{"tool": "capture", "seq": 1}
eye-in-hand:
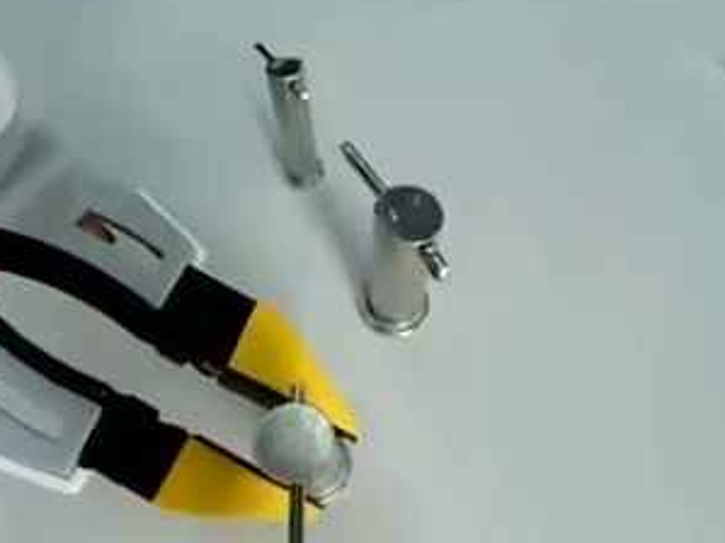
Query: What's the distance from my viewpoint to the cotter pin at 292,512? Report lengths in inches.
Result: 4.3 inches
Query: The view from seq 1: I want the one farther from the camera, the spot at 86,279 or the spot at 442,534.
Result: The spot at 442,534
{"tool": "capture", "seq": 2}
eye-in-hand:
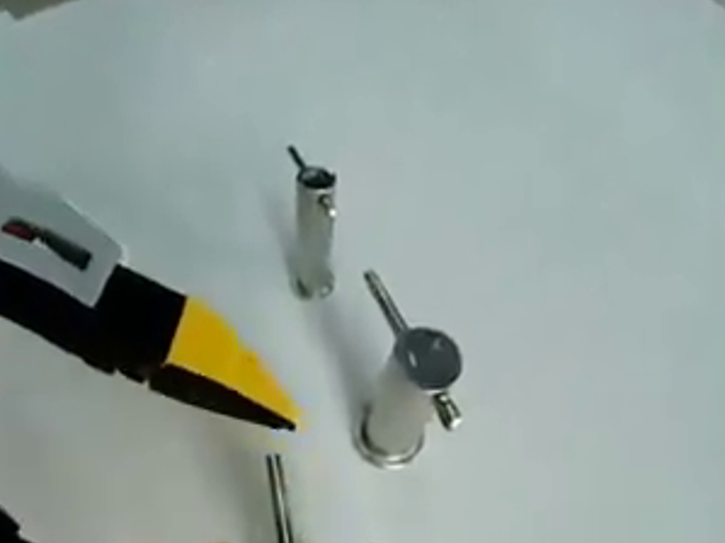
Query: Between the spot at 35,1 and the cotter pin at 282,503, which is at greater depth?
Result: The spot at 35,1
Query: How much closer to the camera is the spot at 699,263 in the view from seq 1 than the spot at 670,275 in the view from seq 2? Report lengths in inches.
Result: 1.7 inches
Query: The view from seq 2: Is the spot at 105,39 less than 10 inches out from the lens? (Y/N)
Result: N
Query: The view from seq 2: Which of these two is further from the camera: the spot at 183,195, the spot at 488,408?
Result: The spot at 183,195
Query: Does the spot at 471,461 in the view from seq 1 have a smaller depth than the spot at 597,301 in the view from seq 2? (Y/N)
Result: Y
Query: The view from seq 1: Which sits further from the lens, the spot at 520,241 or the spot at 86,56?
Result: The spot at 86,56
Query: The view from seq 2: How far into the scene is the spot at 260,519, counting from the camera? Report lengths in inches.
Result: 6.3 inches
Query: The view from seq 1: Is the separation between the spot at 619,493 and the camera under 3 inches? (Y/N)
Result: N
